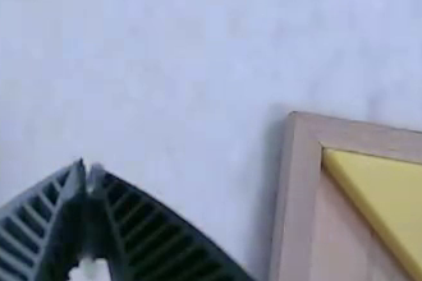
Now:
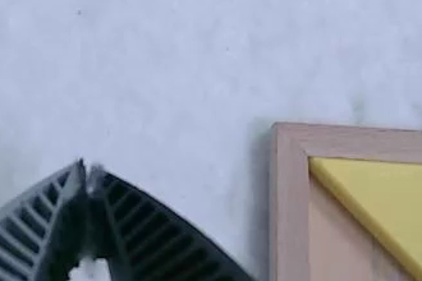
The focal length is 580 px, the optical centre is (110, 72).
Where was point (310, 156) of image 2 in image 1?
[324, 147]
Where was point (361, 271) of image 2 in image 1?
[358, 259]
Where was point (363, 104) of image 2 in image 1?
[379, 101]
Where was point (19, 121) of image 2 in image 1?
[46, 85]
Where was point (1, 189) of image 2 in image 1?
[23, 149]
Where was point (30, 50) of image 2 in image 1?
[61, 16]
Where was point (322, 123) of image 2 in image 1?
[338, 116]
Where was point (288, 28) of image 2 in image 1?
[315, 21]
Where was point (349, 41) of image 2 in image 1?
[373, 39]
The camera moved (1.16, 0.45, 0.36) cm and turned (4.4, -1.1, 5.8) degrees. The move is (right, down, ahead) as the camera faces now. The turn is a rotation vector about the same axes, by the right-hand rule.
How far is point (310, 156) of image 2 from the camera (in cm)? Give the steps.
Match in image 1: (324, 147)
Lens distortion: small
With the camera's turn undone = (324, 147) rotated by (-4.4, 1.1, -5.8) degrees = (348, 170)
Disparity in x = 348 - 310 = 38 px
Pixels from centre = 348 - 110 = 238 px
Depth = (focal length · move right - pixels from centre · move ahead) / disparity = (580 · 1.16 - 238 · 0.36) / 38 = (672.8 - 85.68) / 38 = 587.12 / 38 = 15.5 cm
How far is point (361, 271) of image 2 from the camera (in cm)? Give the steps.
Match in image 1: (358, 259)
Lens distortion: small
With the camera's turn undone = (358, 259) rotated by (-4.4, 1.1, -5.8) degrees = (399, 283)
Disparity in x = 399 - 361 = 38 px
Pixels from centre = 399 - 110 = 289 px
Depth = (focal length · move right - pixels from centre · move ahead) / disparity = (580 · 1.16 - 289 · 0.36) / 38 = (672.8 - 104.04) / 38 = 568.76 / 38 = 15.0 cm
